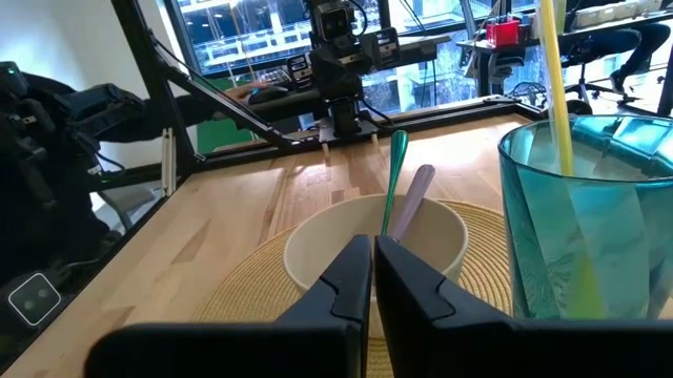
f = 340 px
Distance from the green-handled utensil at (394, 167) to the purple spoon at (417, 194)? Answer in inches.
~2.1 inches
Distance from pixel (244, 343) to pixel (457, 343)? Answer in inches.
~1.2 inches
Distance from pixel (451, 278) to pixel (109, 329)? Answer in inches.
~13.5 inches
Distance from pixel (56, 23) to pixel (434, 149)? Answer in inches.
~140.3 inches
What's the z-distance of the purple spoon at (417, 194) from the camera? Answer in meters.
~0.325 meters
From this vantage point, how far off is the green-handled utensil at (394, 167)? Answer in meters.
~0.366 meters
